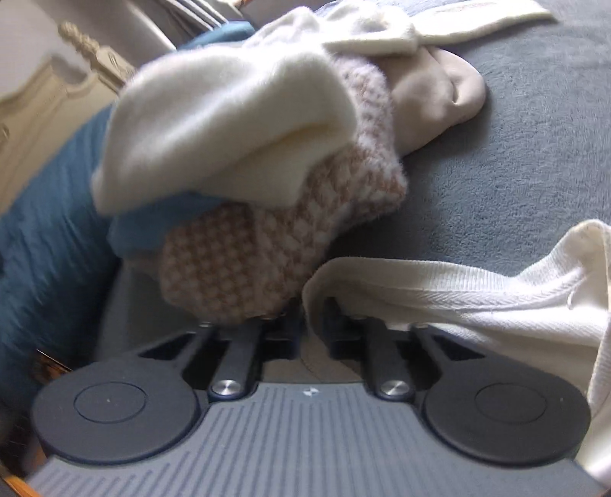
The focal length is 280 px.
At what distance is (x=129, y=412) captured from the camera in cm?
4.4

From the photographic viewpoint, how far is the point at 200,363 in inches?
2.92

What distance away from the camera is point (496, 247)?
0.15 m

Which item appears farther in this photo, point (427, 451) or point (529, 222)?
point (529, 222)

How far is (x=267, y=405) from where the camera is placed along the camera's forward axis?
5.5cm

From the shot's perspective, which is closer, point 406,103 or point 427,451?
point 427,451

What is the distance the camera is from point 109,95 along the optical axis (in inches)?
38.74

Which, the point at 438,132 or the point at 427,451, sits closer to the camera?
the point at 427,451

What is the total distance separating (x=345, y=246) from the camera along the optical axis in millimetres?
227

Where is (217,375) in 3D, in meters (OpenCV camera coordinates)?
(-0.024, 0.034, 0.065)

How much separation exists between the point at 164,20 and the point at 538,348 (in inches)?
70.48

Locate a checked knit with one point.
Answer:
(237,267)

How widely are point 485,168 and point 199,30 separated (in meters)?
1.55

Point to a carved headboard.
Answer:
(46,95)

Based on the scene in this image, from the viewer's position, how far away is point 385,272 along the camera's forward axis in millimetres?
138

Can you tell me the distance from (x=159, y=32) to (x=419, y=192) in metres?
1.74

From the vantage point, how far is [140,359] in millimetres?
64

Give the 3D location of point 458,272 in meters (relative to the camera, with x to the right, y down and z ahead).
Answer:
(0.070, 0.015, 0.124)

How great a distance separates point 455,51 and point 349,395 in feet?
1.24
